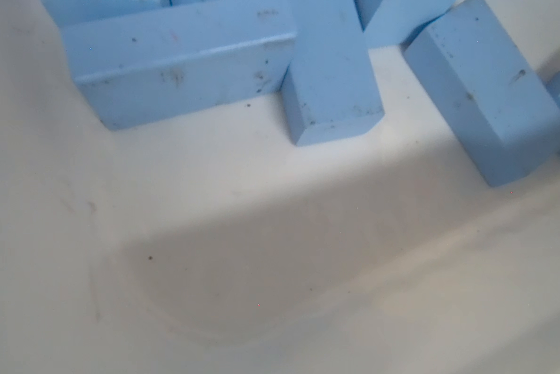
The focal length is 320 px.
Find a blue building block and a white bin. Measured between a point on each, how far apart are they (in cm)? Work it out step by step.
Blue building block: pixel (510, 125), depth: about 11.1 cm
White bin: pixel (186, 318), depth: about 10.1 cm
Difference in the image plane: about 12.6 cm
Depth difference = 11.1 - 10.1 = 1.0 cm
Distance = sqrt(difference in the image plane^2 + depth difference^2) = sqrt(12.6^2 + 1.0^2) = 12.6 cm
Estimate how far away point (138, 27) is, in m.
0.081
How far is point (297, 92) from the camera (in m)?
0.099
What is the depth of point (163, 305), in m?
0.100
